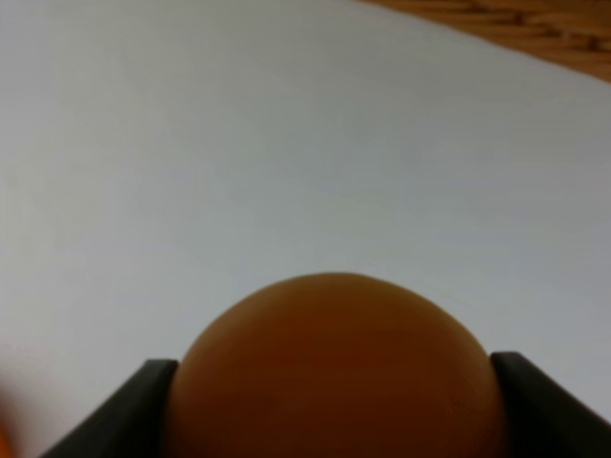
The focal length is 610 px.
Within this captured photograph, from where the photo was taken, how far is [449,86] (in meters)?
0.266

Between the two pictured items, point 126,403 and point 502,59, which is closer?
point 126,403

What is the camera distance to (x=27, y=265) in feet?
0.913

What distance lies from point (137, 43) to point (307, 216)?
0.102m

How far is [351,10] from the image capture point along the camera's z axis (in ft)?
0.849

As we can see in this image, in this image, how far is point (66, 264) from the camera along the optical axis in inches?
10.96

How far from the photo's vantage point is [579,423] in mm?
88

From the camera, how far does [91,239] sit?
0.907 ft

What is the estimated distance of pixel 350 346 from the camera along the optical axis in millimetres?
95

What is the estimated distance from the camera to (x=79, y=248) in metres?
0.277

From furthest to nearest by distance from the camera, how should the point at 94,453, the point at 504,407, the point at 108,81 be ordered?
the point at 108,81
the point at 504,407
the point at 94,453

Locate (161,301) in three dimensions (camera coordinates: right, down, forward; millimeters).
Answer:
(-66, 33, 283)

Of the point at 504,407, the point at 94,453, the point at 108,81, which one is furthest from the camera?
the point at 108,81

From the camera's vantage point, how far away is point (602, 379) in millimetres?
294

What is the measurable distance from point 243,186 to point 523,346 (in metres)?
0.151

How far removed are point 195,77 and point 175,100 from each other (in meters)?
0.013

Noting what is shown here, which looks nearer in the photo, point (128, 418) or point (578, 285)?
point (128, 418)

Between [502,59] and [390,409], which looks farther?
[502,59]

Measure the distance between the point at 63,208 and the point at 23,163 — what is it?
2.5cm

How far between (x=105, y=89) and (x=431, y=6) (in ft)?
0.463

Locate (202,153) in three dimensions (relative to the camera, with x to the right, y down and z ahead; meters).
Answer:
(-0.045, -0.033, 0.270)

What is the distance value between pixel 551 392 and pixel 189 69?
20.9cm

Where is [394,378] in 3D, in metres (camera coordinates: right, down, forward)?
(0.013, 0.022, 0.091)
